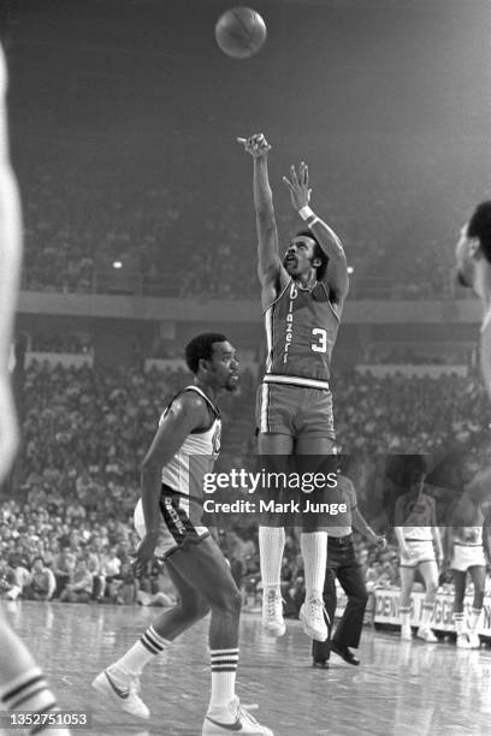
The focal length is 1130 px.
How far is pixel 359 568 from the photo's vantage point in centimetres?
998

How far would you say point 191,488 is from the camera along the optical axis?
592 cm

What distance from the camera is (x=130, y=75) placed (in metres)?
32.1

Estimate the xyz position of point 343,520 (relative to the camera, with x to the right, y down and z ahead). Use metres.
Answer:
(0.68, 1.06, 7.89)

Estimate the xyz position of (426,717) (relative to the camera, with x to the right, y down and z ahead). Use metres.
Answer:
(1.03, 1.98, 6.44)

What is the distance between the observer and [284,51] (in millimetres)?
31297

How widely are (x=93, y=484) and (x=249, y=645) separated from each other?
44.5 ft

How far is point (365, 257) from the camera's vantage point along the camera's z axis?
30.8 meters

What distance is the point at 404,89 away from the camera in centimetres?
3203

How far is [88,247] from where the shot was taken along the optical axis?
1240 inches

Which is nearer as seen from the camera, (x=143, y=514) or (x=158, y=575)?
(x=143, y=514)

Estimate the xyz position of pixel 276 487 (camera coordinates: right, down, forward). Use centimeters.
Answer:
(19, 74, 704)

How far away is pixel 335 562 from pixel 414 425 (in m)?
16.7

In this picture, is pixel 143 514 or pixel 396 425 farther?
pixel 396 425

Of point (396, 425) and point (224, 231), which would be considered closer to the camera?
point (396, 425)

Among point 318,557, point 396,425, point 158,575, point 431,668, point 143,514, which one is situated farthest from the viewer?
point 396,425

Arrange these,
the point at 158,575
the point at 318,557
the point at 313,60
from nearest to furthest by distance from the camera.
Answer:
1. the point at 318,557
2. the point at 158,575
3. the point at 313,60

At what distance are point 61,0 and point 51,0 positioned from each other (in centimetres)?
30

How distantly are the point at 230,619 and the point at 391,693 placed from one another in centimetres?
234

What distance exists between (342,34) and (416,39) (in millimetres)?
2024

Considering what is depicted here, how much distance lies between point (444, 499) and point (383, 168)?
1740 centimetres

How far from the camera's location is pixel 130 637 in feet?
38.7

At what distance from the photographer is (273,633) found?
21.5 feet
